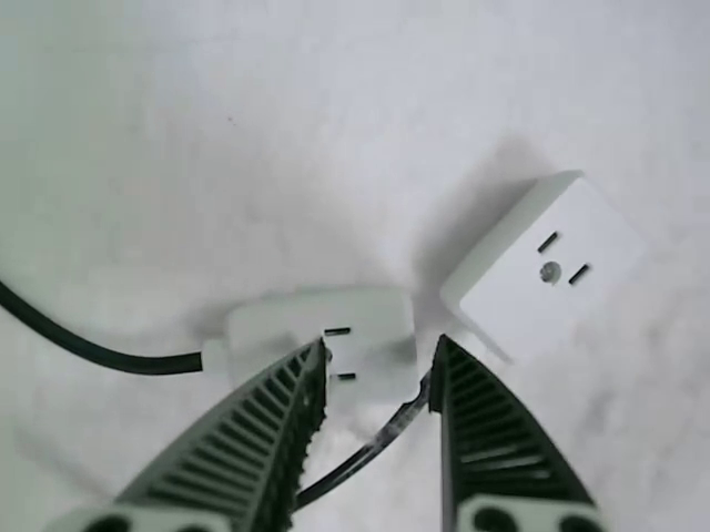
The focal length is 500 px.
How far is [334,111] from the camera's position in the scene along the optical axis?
13.5 centimetres

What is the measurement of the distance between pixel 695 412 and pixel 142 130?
0.588 feet

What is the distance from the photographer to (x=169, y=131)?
13.3 cm

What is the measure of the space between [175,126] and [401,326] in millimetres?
78

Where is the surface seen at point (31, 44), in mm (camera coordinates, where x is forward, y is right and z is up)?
(129, -80, 55)

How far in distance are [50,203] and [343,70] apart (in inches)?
3.35

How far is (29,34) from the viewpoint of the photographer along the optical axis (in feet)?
0.422

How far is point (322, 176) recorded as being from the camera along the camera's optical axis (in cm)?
13.7

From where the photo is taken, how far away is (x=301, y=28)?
0.132m

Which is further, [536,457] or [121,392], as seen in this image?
[121,392]

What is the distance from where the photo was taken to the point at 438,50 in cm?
13.4

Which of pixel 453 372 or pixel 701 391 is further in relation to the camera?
pixel 701 391

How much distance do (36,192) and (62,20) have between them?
0.044 m

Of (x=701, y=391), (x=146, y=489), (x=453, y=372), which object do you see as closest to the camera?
(x=146, y=489)

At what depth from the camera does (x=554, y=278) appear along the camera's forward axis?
126mm

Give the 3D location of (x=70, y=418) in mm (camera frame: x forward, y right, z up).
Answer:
(142, -77, -44)

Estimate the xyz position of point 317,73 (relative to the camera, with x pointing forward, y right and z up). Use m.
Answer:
(0.133, -0.007, 0.049)

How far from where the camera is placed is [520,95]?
13.7 cm

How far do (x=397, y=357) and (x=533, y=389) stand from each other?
50mm

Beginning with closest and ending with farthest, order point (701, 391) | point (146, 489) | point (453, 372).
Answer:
point (146, 489) → point (453, 372) → point (701, 391)

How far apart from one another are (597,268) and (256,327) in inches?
3.38

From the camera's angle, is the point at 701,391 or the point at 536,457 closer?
the point at 536,457

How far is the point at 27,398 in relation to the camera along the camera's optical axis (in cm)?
14.0
